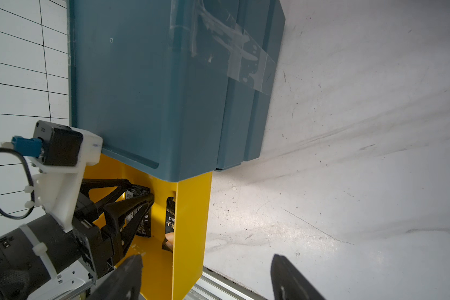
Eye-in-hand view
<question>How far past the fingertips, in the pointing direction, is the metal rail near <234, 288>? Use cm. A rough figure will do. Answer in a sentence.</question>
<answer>Along the gripper's pointing direction, the metal rail near <234, 288> lies ahead of the fingertips by 17 cm.</answer>
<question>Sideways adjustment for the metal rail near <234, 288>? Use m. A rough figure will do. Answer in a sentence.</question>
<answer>The side-to-side move that centers the gripper on the metal rail near <234, 288> is 0.06 m right.</answer>
